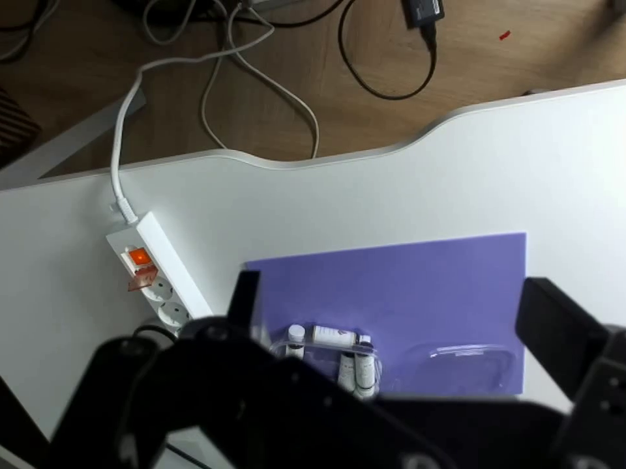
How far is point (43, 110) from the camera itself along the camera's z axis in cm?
136.4

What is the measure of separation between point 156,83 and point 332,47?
47.9 centimetres

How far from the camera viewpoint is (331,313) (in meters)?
0.620

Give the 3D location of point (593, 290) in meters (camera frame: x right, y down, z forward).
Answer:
(0.330, 0.067, 0.570)

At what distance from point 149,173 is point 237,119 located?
30.64 inches

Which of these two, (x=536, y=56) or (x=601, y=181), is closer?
(x=601, y=181)

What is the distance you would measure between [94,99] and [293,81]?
22.59 inches

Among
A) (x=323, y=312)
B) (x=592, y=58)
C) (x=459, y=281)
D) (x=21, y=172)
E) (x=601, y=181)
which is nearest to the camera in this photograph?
(x=601, y=181)

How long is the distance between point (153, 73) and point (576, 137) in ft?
3.584

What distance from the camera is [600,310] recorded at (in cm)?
58.4

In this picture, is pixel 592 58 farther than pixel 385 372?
Yes

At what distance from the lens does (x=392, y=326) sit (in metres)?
0.621

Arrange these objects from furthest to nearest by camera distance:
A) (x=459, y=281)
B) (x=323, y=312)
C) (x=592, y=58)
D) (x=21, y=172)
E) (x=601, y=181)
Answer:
(x=592, y=58)
(x=21, y=172)
(x=323, y=312)
(x=459, y=281)
(x=601, y=181)

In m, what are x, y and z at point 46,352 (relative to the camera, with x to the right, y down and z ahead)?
(-0.410, 0.182, 0.727)

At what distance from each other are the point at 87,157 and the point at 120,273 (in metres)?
0.706

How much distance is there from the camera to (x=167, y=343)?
2.243 ft

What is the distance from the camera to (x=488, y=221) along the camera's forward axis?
1.753ft

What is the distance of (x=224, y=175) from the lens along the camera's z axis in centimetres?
53.7

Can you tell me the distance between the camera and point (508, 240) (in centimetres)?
54.3

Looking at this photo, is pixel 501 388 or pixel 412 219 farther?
pixel 501 388

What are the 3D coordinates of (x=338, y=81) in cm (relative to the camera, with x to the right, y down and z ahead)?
(6.2, -38.6, 120.9)

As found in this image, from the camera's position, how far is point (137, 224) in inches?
21.36

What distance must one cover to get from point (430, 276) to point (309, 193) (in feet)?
0.584
